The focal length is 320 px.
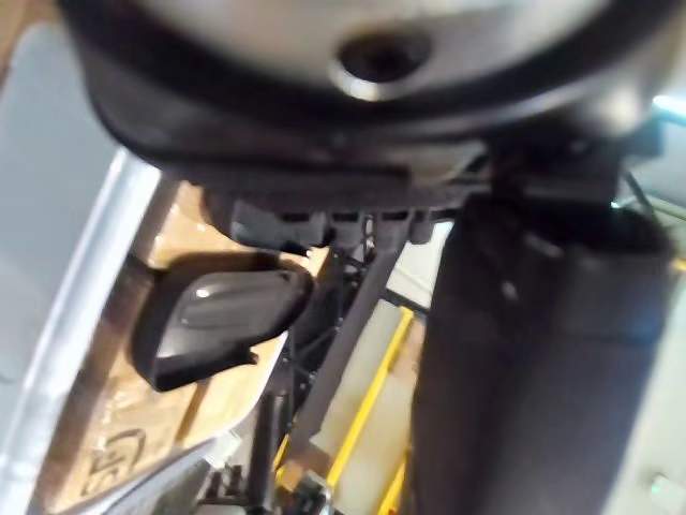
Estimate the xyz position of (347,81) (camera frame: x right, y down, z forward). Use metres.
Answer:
(-0.001, -0.028, 0.047)

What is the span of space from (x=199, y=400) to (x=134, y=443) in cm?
9.0

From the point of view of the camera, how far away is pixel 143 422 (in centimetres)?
40.4

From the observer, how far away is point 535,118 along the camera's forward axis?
4.8 centimetres

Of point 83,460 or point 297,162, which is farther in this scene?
point 83,460

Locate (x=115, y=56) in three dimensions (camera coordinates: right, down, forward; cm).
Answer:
(-3.4, -3.0, 4.4)

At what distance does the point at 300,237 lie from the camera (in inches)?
4.11

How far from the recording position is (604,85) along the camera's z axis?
0.044 metres

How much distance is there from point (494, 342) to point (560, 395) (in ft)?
0.036

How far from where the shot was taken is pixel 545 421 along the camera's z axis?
0.048 meters

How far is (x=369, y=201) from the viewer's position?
69 millimetres

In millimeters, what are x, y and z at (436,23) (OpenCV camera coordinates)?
(10, -32, 41)

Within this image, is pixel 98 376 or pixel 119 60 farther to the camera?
pixel 98 376

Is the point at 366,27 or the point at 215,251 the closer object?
the point at 366,27

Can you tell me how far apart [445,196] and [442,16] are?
0.031 metres

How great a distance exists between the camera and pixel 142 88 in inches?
1.84

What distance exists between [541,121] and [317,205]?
4.4 cm

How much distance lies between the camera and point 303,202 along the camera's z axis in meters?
0.069

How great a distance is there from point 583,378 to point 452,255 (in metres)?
0.026

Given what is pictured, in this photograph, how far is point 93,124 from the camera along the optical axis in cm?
25.1

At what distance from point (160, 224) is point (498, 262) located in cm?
32.7
